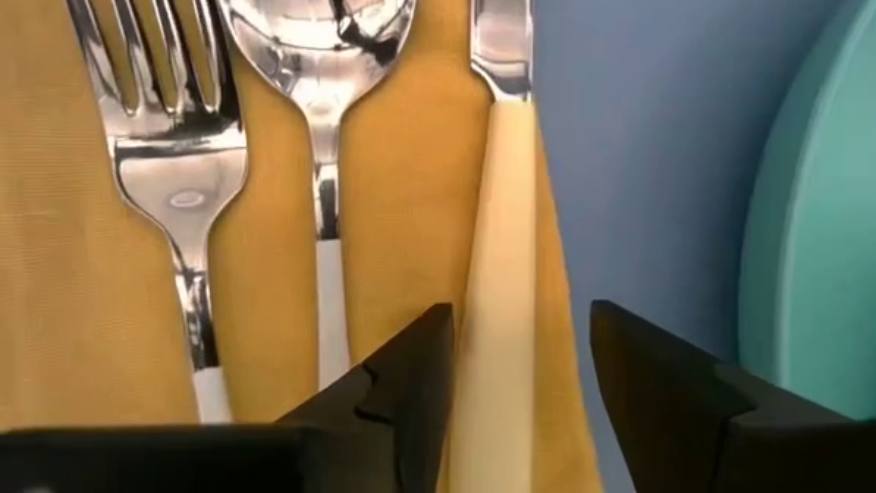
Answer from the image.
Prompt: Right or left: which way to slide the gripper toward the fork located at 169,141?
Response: left

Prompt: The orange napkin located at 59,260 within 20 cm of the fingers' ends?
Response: Yes.

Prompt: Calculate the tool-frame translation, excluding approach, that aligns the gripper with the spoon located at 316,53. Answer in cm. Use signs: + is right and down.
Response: (-4.4, -5.7)

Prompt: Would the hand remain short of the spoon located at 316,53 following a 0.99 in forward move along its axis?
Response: No.

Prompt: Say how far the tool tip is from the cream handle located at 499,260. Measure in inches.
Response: 0.6

